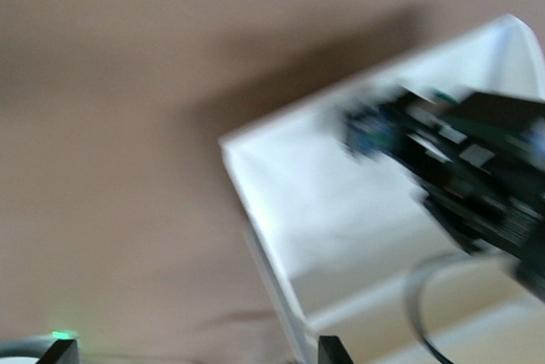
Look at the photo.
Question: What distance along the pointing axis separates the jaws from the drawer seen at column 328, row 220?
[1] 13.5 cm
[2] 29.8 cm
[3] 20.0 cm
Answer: [2]

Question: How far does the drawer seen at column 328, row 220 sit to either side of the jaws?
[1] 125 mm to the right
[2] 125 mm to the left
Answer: [1]

